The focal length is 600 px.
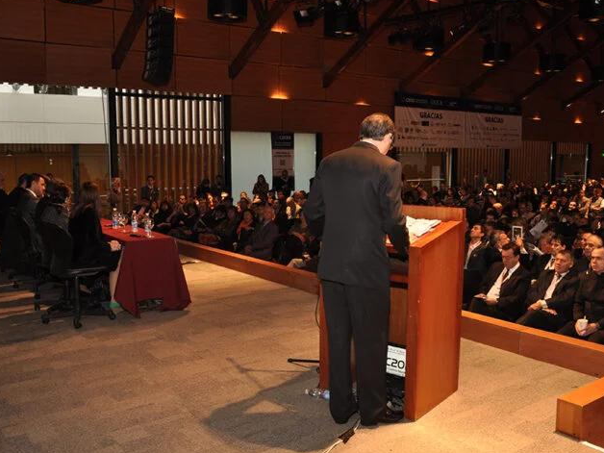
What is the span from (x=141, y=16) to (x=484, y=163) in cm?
1289

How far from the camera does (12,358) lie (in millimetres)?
4248

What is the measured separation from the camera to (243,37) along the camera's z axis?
14.7m

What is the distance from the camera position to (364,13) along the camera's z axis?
1444cm

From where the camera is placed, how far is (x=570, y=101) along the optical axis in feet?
72.5

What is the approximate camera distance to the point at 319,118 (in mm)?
16156

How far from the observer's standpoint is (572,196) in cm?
1423

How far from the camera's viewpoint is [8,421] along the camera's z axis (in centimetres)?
318

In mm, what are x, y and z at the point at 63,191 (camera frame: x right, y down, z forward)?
(-2048, -298, 5187)

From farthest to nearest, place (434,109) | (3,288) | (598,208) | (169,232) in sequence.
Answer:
(434,109) → (598,208) → (169,232) → (3,288)

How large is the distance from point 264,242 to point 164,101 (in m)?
7.09

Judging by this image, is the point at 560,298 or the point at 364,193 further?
the point at 560,298

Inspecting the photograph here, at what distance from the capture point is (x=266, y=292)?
632 cm

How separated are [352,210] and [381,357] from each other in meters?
0.73

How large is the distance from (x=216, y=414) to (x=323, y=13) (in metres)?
9.68

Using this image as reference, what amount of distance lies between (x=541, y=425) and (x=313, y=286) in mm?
3361

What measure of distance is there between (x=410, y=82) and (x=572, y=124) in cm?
874

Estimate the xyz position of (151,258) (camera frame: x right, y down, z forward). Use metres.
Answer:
(-1.36, 0.29, 5.45)

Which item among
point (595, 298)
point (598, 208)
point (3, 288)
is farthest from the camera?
point (598, 208)

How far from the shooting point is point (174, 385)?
3.68 meters

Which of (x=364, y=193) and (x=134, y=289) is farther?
(x=134, y=289)

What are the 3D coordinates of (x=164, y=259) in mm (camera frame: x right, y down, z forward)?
(-1260, 301, 5536)

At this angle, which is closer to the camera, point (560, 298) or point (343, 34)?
point (560, 298)
